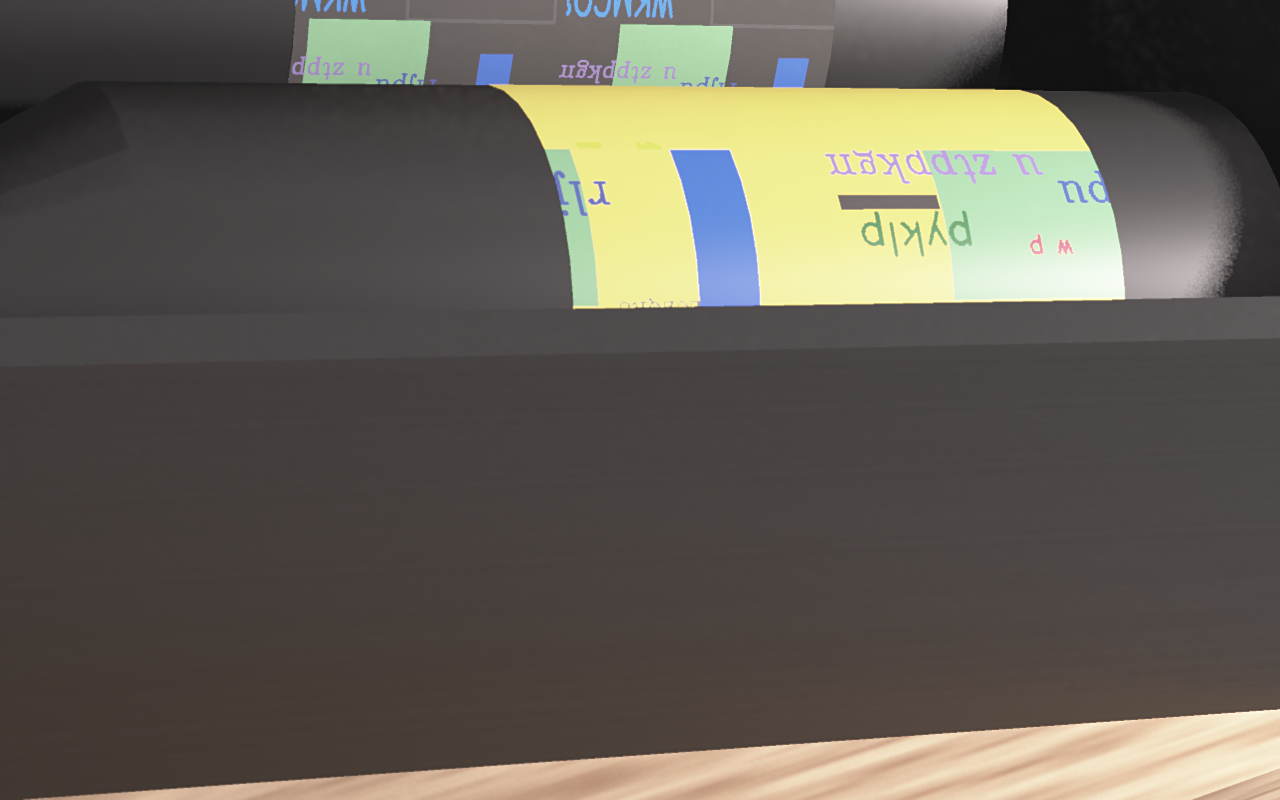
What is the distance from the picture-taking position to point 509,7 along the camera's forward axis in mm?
709

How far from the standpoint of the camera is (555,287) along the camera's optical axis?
2.134 ft

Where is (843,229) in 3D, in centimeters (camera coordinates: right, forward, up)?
(3.8, 67.7, 3.2)

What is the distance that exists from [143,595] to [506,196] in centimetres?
10.1

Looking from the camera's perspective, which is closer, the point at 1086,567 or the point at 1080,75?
the point at 1086,567

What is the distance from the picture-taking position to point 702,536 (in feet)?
2.106

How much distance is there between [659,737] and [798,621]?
0.039 metres

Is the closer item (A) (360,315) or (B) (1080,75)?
(A) (360,315)

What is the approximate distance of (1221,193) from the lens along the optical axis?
71.4 cm

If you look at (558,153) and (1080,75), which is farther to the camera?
(1080,75)

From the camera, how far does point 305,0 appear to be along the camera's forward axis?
69.2 cm

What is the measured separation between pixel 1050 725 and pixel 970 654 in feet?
0.131

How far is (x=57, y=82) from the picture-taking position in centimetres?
67.8

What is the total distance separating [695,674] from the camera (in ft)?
2.224

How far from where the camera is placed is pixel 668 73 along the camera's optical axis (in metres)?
0.727

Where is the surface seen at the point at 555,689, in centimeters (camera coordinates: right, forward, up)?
(-1.6, 66.8, -5.3)

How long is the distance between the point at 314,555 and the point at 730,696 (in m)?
0.108

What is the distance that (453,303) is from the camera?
642 millimetres

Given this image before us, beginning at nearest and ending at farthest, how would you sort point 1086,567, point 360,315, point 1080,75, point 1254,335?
point 360,315, point 1254,335, point 1086,567, point 1080,75

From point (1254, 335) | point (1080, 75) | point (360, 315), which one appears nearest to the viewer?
point (360, 315)

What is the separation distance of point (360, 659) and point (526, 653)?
0.032m

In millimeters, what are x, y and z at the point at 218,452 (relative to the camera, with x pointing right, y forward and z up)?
(-68, 583, -8)

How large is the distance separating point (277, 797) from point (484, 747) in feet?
0.132
